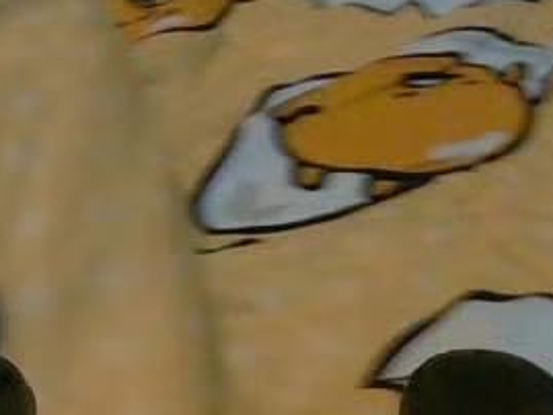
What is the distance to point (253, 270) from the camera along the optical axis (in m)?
0.308

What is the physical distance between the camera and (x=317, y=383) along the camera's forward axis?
0.861 feet

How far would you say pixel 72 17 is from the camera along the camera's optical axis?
32.9 cm

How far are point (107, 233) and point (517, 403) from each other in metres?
0.187

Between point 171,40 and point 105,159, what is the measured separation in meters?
0.243

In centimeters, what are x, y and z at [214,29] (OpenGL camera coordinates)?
(-3.9, 10.8, -53.2)

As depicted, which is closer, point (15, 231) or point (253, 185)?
point (15, 231)

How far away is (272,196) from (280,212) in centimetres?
1.3

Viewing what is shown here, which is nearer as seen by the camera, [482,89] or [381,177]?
[381,177]

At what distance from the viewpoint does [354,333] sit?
285mm

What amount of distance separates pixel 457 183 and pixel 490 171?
0.020 metres

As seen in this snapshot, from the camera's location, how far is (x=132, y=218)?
10.55 inches

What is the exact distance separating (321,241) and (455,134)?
4.66 inches

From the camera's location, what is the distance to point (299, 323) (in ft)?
0.936

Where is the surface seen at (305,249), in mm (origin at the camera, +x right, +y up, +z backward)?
(11, -17, -325)

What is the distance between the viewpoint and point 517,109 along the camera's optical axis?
44.2cm

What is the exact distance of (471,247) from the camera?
33.7 cm

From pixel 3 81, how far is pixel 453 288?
17.5cm

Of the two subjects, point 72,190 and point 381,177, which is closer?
point 72,190

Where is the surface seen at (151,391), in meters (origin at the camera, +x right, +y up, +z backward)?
(-0.034, -0.050, -0.221)

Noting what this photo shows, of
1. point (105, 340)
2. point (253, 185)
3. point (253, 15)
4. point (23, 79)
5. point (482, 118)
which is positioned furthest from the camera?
point (253, 15)

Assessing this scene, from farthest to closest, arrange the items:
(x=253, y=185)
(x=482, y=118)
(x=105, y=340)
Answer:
(x=482, y=118)
(x=253, y=185)
(x=105, y=340)

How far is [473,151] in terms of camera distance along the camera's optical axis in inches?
15.94
